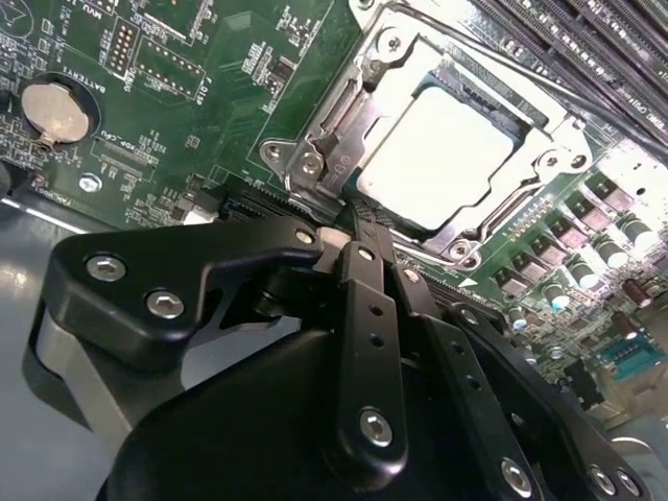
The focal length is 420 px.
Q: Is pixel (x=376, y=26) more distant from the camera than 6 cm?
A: yes
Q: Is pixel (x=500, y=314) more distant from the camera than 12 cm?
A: yes
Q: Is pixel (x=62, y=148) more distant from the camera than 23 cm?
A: no
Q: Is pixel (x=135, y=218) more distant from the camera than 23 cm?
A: no
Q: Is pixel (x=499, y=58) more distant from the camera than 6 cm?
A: yes
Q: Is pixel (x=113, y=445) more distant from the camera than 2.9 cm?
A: yes
